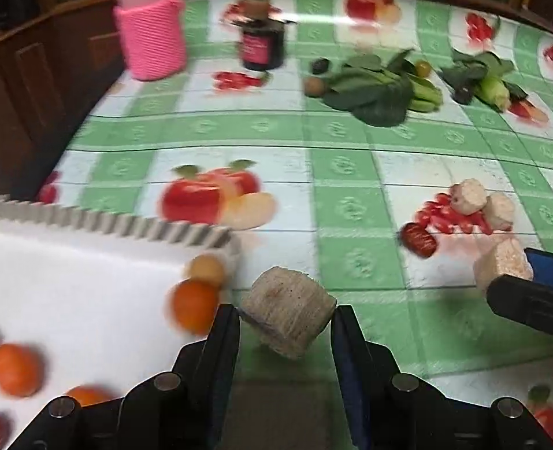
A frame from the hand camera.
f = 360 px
How far is the spot at pixel x=485, y=387 from where the picture was taken?
170 millimetres

Measure the straight-line distance from the dark jar seen at x=262, y=42 to the white tray seen at x=57, y=294.
346 millimetres

200 millimetres — is the dark jar seen at x=262, y=42 closer than that to the camera? Yes or no?
No

Estimate the camera's range to the pink knit-covered jar seen at x=149, y=22.
343 millimetres

distance from camera to the table seen at x=346, y=166?
294 millimetres

Judge whether the tan rough-skinned fruit seen at x=289, y=317 lies more than 70 millimetres away from the camera. Yes or no?
Yes

Tell me the distance between the camera and the spot at pixel x=316, y=140.
317 millimetres

Looking at this photo, what's the depth of the white tray seen at x=57, y=294?
201 millimetres

